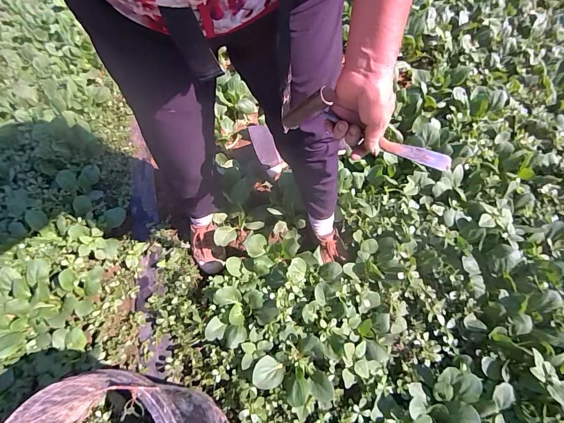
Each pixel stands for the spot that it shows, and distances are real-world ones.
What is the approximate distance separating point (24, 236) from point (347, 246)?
97.9 cm

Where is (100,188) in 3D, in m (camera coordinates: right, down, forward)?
(-0.623, -0.079, 1.118)

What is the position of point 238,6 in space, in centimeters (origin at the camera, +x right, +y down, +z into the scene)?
(-4.9, -22.9, 36.4)

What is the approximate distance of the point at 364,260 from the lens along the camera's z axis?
2.906 feet

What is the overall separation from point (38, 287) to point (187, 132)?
719mm

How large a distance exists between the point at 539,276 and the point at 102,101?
1.547m

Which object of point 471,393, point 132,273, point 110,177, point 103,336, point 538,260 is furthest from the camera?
point 110,177

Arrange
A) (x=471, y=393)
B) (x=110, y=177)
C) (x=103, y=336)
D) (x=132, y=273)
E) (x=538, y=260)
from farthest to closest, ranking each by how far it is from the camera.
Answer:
1. (x=110, y=177)
2. (x=132, y=273)
3. (x=103, y=336)
4. (x=538, y=260)
5. (x=471, y=393)

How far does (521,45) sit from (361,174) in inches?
32.50

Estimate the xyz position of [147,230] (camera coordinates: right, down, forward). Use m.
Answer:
(-0.446, 0.061, 1.078)

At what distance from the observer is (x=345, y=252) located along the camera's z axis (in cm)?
97.8

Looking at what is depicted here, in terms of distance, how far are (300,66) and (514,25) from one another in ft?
4.011

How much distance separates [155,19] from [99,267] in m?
0.853

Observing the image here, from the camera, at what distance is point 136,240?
1065mm

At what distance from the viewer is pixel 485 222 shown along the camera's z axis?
0.851 metres

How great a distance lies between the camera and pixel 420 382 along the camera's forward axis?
76.5 cm

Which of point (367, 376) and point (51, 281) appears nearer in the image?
point (367, 376)

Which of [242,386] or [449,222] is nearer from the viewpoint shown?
[242,386]

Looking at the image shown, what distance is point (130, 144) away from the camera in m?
1.244

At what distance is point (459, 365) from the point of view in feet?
2.459

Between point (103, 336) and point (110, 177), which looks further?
point (110, 177)

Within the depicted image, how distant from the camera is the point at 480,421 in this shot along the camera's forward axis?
678mm

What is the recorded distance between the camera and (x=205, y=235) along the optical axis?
0.979 m
